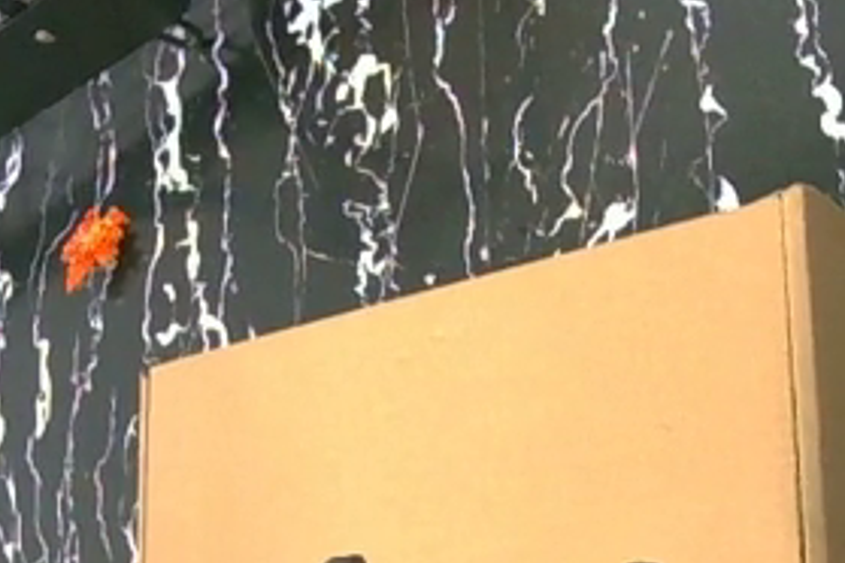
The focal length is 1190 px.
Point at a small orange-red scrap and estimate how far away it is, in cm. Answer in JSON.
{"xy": [92, 243], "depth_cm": 57.8}
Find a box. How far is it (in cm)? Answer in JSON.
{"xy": [679, 395], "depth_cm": 28.9}
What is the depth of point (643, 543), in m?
0.29
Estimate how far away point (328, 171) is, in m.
0.48
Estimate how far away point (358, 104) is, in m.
0.48
